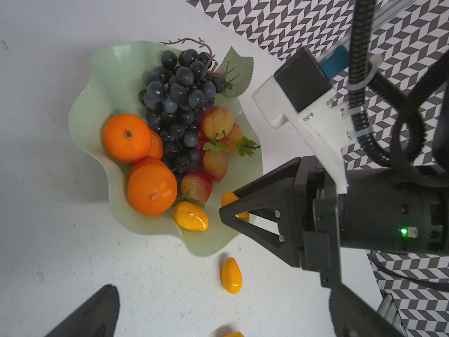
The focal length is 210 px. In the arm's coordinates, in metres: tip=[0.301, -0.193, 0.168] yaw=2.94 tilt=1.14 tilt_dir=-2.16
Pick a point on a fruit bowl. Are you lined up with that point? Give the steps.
Fruit bowl: at (120, 63)
Spot straight below the gripper: (109, 295)
Gap right in the picture ~ -0.053 m (measured parallel to the ground, though from here the point appears right of the landing spot)
Gap up in the picture ~ 0.185 m
Picture right, in the arm's axes = (cos(yaw), sin(yaw)) = (cos(2.94), sin(2.94)) = (-0.980, 0.200)
Picture up, in the arm's axes = (-sin(yaw), cos(yaw)) = (-0.200, -0.980)
Move = gap right * picture right + gap up * picture up = -0.053 * (-0.980, 0.200) + 0.185 * (-0.200, -0.980) = (0.015, -0.192) m
Target = tip + move = (0.301, -0.193) + (0.015, -0.192) = (0.316, -0.385) m
Length of the move = sqrt(0.015**2 + (-0.192)**2) = 0.193 m
Lined up (within 0.02 m)? 0.193 >= 0.02, so no
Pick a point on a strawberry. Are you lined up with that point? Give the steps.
Strawberry: at (197, 184)
Spot straight below the gripper: (109, 295)
Gap right in the picture ~ 0.061 m
Gap up in the picture ~ 0.105 m
Picture right, in the arm's axes = (cos(yaw), sin(yaw)) = (cos(2.94), sin(2.94)) = (-0.980, 0.200)
Picture up, in the arm's axes = (-sin(yaw), cos(yaw)) = (-0.200, -0.980)
Move = gap right * picture right + gap up * picture up = 0.061 * (-0.980, 0.200) + 0.105 * (-0.200, -0.980) = (-0.081, -0.091) m
Target = tip + move = (0.301, -0.193) + (-0.081, -0.091) = (0.220, -0.284) m
Length of the move = sqrt((-0.081)**2 + (-0.091)**2) = 0.122 m
Lined up (within 0.02 m)? 0.122 >= 0.02, so no
